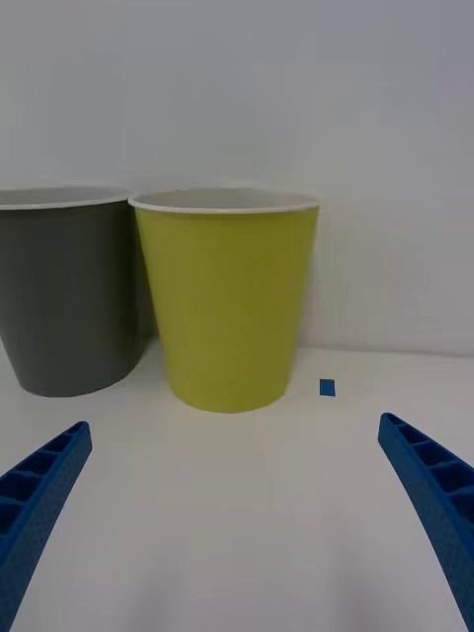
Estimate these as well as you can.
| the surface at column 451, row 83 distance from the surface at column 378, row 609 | 0.514 m |
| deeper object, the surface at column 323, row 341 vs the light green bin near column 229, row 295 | the surface at column 323, row 341 |
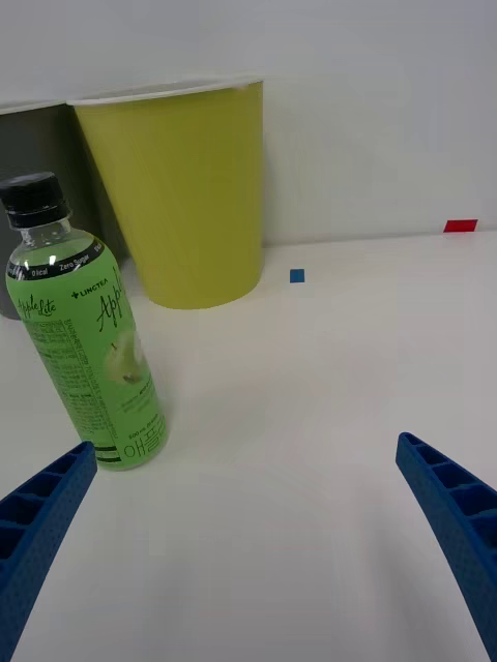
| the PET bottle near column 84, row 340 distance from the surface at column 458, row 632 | 0.248 m |
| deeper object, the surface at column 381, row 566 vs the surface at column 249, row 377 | the surface at column 249, row 377 |
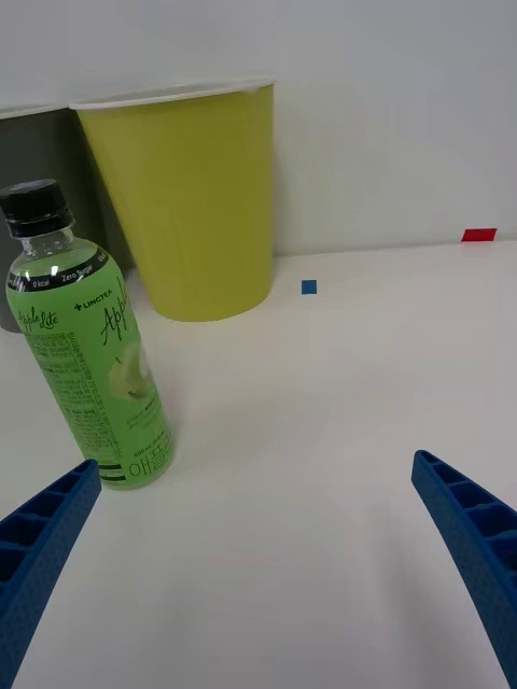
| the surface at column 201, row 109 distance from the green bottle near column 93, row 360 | 0.239 m |
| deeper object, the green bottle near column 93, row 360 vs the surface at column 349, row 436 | the surface at column 349, row 436 |
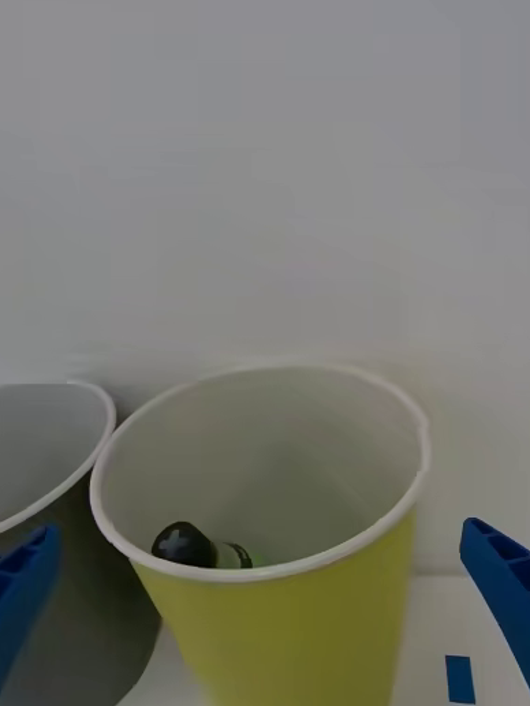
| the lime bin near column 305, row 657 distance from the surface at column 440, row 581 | 0.238 m |
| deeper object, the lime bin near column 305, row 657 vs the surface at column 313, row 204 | the surface at column 313, row 204 |
